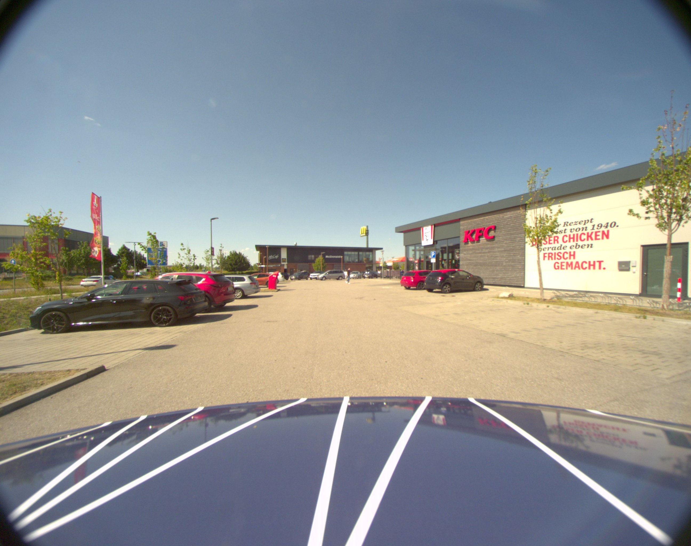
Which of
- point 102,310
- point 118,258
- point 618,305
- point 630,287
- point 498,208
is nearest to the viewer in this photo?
point 102,310

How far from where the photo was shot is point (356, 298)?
47.1 ft

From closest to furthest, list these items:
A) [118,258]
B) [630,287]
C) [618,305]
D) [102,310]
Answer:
[102,310]
[618,305]
[630,287]
[118,258]

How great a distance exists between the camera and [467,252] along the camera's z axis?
1993 centimetres

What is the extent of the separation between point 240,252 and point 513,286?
53.2m

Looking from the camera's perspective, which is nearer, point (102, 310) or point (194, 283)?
point (102, 310)

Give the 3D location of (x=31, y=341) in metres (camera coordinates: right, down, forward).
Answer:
(-8.48, 1.76, 6.52)

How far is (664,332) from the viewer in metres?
5.84

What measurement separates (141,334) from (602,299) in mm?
17699

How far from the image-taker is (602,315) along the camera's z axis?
24.9 feet

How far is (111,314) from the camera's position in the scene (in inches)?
270

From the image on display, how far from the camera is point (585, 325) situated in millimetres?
6751

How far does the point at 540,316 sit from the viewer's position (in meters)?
8.11

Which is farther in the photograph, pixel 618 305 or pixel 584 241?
pixel 584 241

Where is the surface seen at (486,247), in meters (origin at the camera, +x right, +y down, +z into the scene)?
(10.54, -2.12, 18.28)

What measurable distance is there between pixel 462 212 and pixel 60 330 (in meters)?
23.0

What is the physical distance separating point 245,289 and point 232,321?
6.26 metres

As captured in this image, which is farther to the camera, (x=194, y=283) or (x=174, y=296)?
(x=194, y=283)

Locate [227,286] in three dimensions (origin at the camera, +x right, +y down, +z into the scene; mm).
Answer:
(-4966, 458, 10052)

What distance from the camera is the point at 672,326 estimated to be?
629 centimetres

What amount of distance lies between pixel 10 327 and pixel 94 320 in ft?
33.7

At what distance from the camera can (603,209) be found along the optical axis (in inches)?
473

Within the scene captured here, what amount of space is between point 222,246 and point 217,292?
3205 cm
